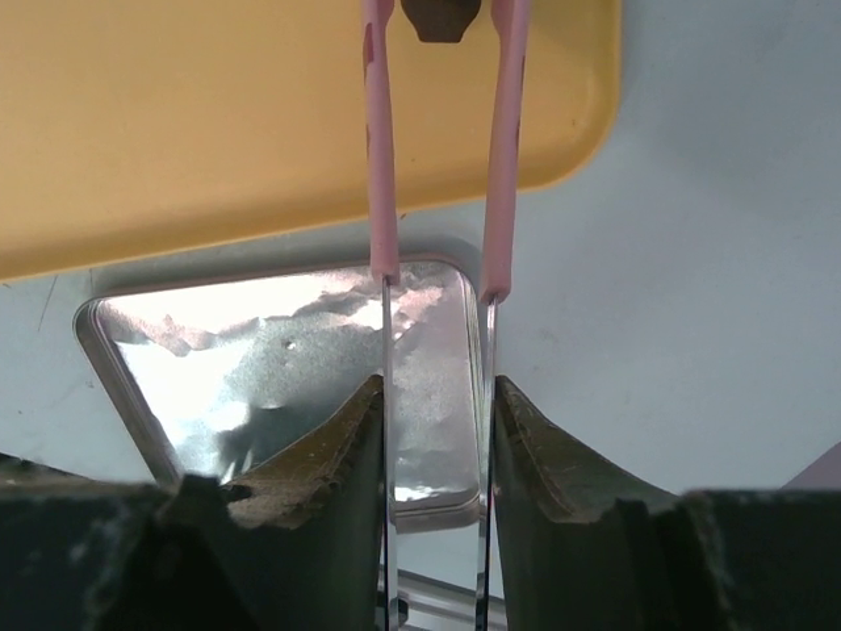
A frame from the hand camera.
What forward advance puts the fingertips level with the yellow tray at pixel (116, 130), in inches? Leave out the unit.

4.5

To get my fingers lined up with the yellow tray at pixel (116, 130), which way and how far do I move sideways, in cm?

left 12.5

